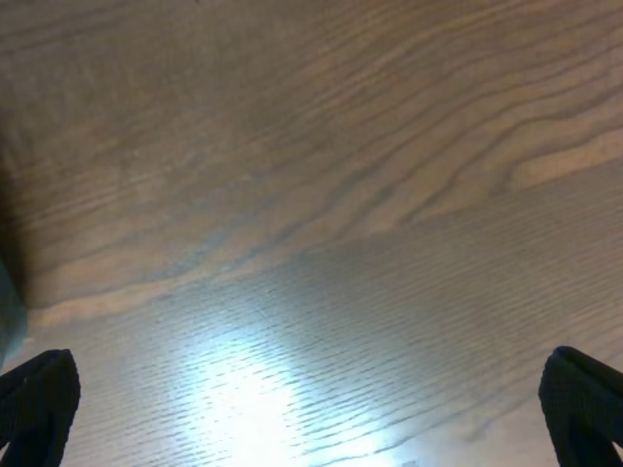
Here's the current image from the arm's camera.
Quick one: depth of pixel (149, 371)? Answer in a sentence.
The distance between the lens and pixel (149, 371) is 12in.
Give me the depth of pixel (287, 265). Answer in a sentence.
The camera is separated from pixel (287, 265) by 12in.
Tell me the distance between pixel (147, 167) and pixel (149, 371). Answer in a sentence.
The Euclidean distance from pixel (147, 167) to pixel (149, 371) measures 6in.
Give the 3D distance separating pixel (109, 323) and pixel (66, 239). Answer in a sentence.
The distance from pixel (109, 323) to pixel (66, 239) is 3in.
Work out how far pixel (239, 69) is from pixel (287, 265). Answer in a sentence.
The distance separating pixel (239, 69) and pixel (287, 265) is roughly 5in.
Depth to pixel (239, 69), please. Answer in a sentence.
Looking through the camera, pixel (239, 69) is about 11in away.
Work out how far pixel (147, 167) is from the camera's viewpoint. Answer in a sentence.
Looking through the camera, pixel (147, 167) is about 12in away.
